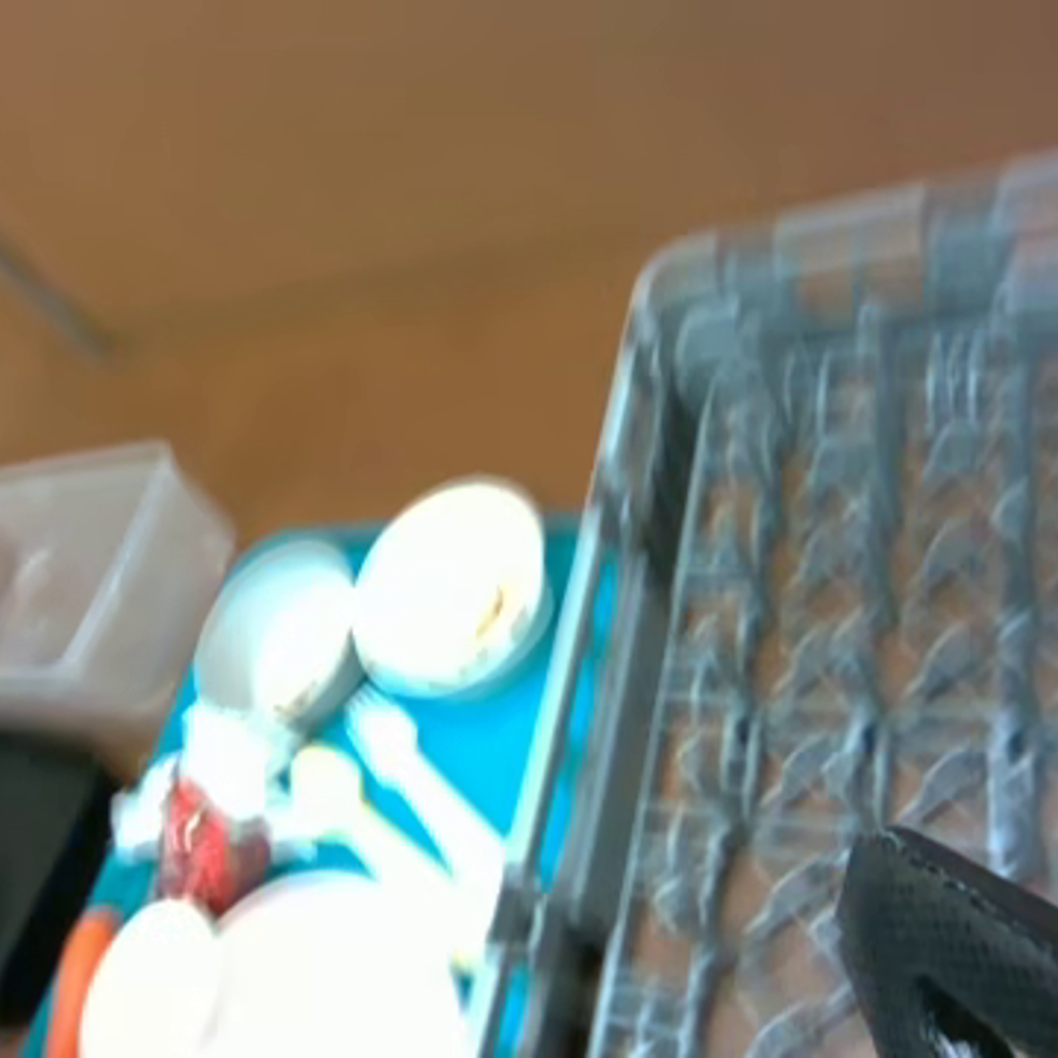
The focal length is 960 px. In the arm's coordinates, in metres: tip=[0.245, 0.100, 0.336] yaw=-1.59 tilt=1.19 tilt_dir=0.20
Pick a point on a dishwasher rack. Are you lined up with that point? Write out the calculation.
Dishwasher rack: pixel (971, 489)
Where the gripper would land if it went straight down: below the image
Offset right in the image ≈ 0.116 m
Offset up in the image ≈ 0.258 m
Image right, in the arm's axes = (cos(yaw), sin(yaw)) = (cos(-1.59), sin(-1.59)) = (-0.019, -1.000)
Image up, in the arm's axes = (-sin(yaw), cos(yaw)) = (1.000, -0.019)
Move = offset right × image right + offset up × image up = 0.116 × (-0.019, -1.000) + 0.258 × (1.000, -0.019) = (0.256, -0.121) m
Target = tip + move = (0.245, 0.100) + (0.256, -0.121) = (0.501, -0.021) m
Length of the move = √(0.256² + (-0.121)²) = 0.283 m
Lined up (within 0.02 m)? 0.283 ≥ 0.02, so no
